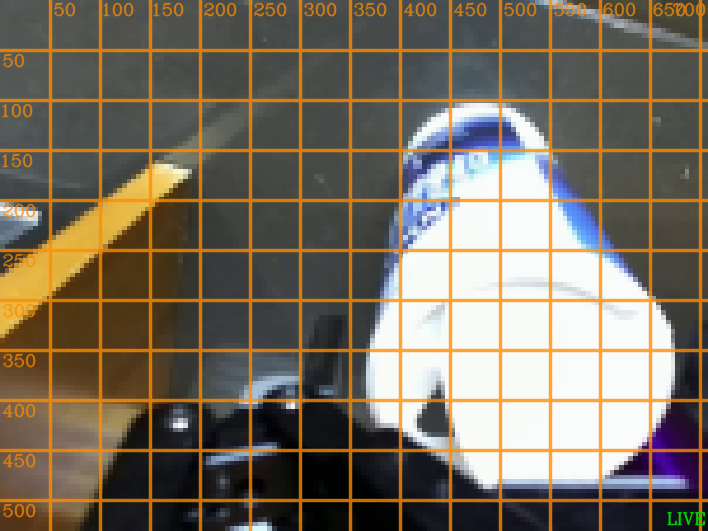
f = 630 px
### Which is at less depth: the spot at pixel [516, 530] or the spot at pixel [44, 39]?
the spot at pixel [516, 530]

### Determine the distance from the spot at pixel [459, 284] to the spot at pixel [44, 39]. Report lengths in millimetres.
roughly 275 millimeters

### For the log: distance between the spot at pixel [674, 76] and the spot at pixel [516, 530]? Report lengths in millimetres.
roughly 273 millimeters

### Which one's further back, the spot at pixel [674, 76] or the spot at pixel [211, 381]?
the spot at pixel [211, 381]

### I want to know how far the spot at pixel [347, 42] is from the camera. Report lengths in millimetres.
roughly 300 millimeters

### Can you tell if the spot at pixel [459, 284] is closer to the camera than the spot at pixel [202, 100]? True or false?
true

